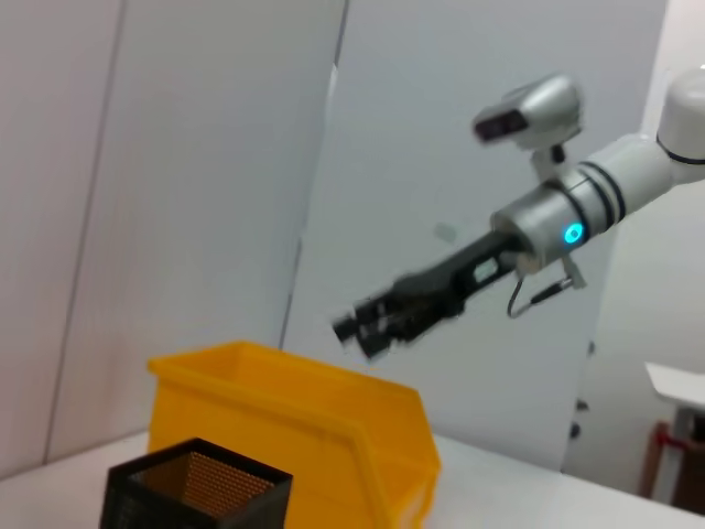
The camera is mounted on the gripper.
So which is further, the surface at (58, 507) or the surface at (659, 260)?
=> surface at (659, 260)
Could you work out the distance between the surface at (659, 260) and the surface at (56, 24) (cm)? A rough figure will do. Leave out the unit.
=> 244
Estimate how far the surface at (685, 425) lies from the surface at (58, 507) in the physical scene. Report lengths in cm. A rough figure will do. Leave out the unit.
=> 205
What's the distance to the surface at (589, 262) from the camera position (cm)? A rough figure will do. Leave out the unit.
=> 81
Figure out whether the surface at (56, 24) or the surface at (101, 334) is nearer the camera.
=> surface at (56, 24)
